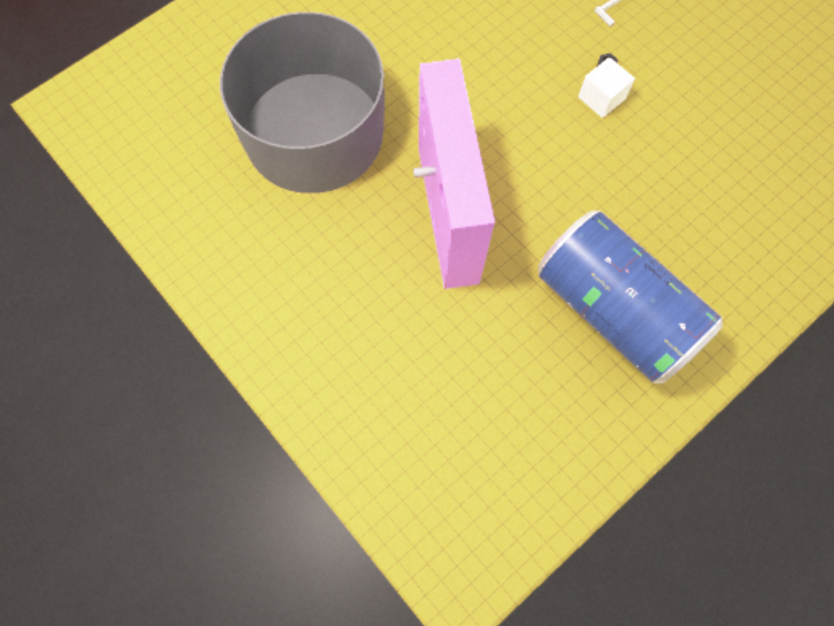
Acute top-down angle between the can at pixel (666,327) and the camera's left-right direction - 47 degrees
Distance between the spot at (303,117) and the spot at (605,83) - 25.5 centimetres
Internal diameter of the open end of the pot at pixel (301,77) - 12.1 centimetres
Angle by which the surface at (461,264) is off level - 90 degrees
